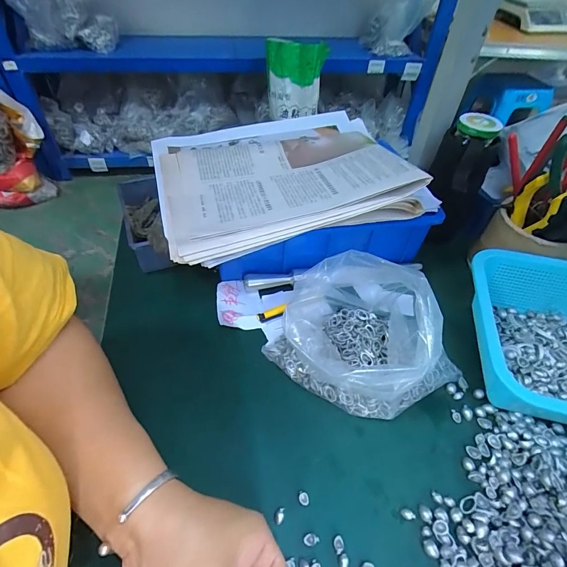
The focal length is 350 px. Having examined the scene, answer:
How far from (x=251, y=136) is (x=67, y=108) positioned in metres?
2.24

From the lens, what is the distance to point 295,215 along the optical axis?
1.192ft

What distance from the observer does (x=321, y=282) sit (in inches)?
14.94

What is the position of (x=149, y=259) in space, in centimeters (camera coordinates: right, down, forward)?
(-16.0, -2.9, 41.3)

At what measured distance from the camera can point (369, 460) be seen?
1.027 ft

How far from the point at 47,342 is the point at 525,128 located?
24.20 inches

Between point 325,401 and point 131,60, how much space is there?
212.7cm

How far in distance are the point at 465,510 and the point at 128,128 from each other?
225.5 centimetres

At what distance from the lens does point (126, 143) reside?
2024mm

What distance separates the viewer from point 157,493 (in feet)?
0.70

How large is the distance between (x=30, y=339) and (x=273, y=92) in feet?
4.96

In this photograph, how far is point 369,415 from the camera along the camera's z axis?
1.080 feet

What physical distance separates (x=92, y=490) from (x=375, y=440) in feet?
0.77

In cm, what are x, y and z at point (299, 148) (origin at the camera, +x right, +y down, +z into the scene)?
(2.2, -18.1, 46.4)

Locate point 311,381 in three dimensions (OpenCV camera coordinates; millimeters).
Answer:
(28, 98, 348)

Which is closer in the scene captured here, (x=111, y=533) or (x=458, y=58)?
(x=111, y=533)

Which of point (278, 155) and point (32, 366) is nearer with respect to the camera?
point (32, 366)

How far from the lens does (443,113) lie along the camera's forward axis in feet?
1.41

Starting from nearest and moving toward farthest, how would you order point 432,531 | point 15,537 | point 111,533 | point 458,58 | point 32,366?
point 15,537 → point 111,533 → point 32,366 → point 432,531 → point 458,58

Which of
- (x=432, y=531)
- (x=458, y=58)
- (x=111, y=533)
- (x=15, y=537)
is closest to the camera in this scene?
(x=15, y=537)

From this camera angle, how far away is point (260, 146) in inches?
18.61

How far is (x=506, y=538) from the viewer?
273 mm
